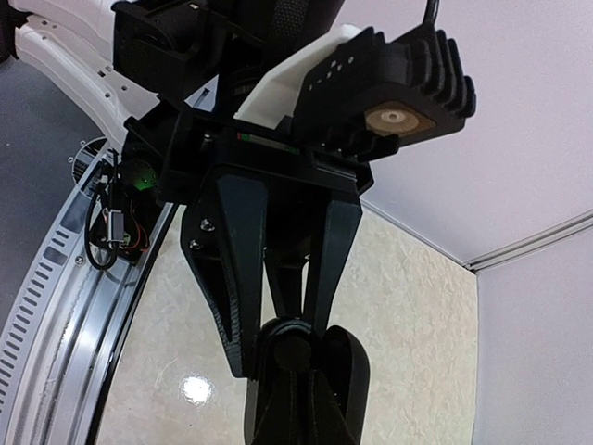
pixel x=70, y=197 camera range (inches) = 13
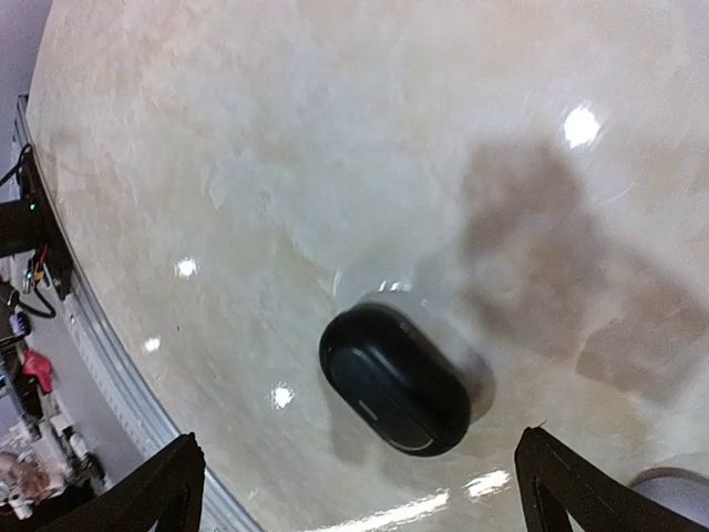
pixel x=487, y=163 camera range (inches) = 5
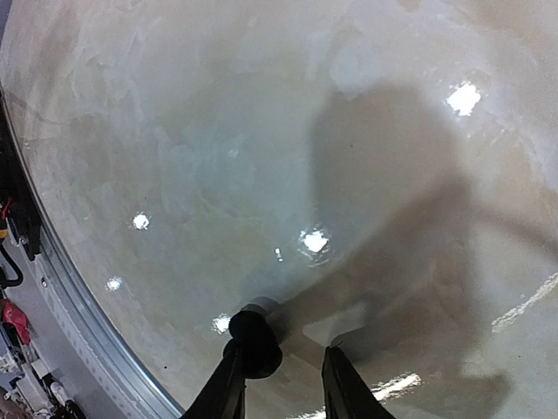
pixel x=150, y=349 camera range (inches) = 6
